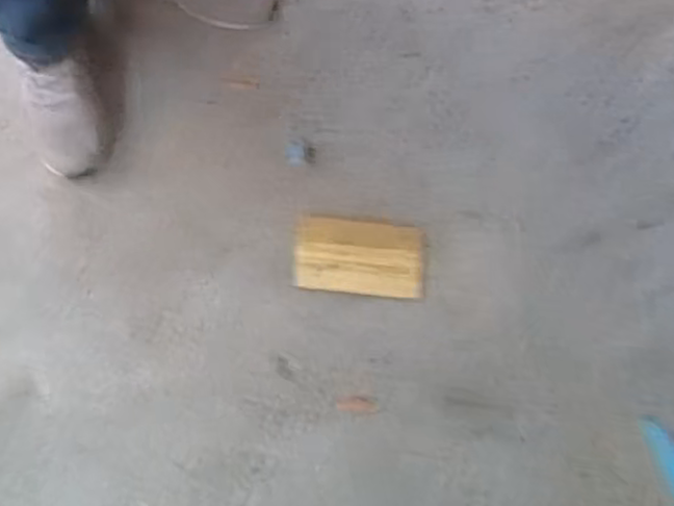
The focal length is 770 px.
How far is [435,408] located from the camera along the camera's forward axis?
873mm

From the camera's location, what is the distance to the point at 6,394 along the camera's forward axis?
828mm

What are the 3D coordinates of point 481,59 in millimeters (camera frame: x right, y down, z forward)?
(178, -246, 981)

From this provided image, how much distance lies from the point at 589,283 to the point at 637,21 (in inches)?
14.04

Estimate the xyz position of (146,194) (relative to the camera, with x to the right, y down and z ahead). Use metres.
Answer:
(-0.228, -0.069, 0.887)

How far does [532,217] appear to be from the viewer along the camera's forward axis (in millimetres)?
946

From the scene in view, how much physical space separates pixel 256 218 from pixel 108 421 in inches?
10.92

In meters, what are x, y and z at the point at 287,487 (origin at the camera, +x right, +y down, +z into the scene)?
(-0.057, 0.238, 0.842)

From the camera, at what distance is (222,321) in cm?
87.1

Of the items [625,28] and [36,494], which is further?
[625,28]

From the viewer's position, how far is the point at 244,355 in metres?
0.87

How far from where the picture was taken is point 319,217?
918mm

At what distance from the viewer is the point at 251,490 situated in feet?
2.75

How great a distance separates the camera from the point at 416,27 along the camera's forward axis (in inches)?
38.41

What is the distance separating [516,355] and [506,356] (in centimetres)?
1.2

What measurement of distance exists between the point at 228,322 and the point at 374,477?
0.716 feet

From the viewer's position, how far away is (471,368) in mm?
893

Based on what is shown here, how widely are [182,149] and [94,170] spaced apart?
0.11 meters

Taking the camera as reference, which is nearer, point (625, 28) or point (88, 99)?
point (88, 99)

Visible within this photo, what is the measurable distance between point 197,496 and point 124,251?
271mm

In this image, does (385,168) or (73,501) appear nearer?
(73,501)
